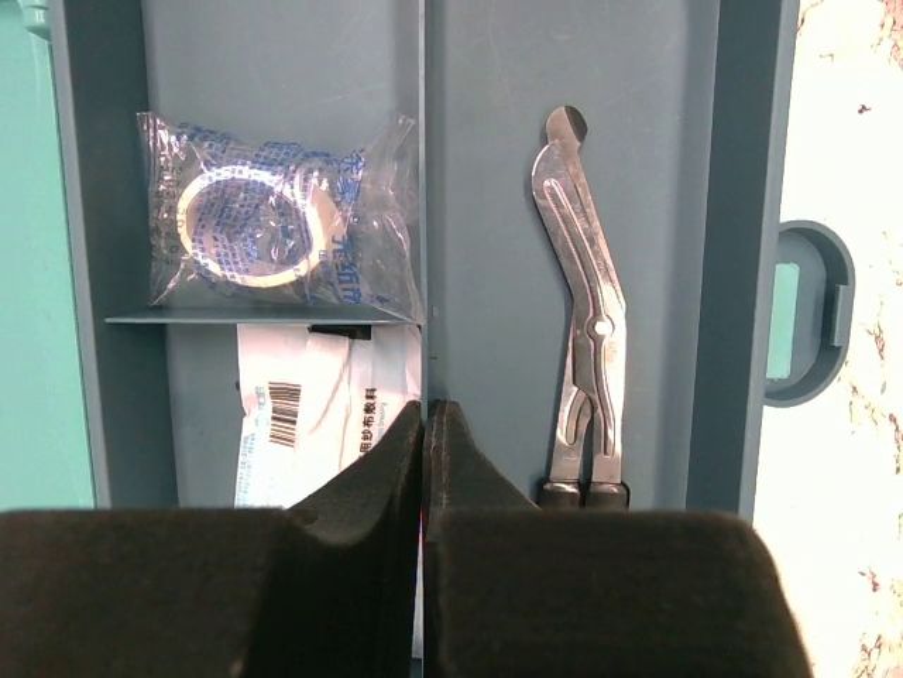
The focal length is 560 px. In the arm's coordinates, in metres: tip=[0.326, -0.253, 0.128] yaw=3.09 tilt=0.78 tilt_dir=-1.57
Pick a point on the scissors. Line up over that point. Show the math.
Scissors: at (597, 338)
Spot straight below the gripper: (430, 414)
Gap right in the image ≈ 0.044 m
Gap up in the image ≈ 0.021 m
Image right, in the arm's axes = (cos(yaw), sin(yaw)) = (cos(3.09), sin(3.09)) = (-0.999, 0.052)
Image up, in the arm's axes = (-sin(yaw), cos(yaw)) = (-0.052, -0.999)
Move = gap right * image right + gap up * image up = 0.044 * (-0.999, 0.052) + 0.021 * (-0.052, -0.999) = (-0.045, -0.019) m
New position = tip + move = (0.326, -0.253) + (-0.045, -0.019) = (0.281, -0.272) m
Distance to move = sqrt((-0.045)^2 + (-0.019)^2) = 0.049 m
Lined up to begin with (within 0.02 m)? 0.049 >= 0.02, so no
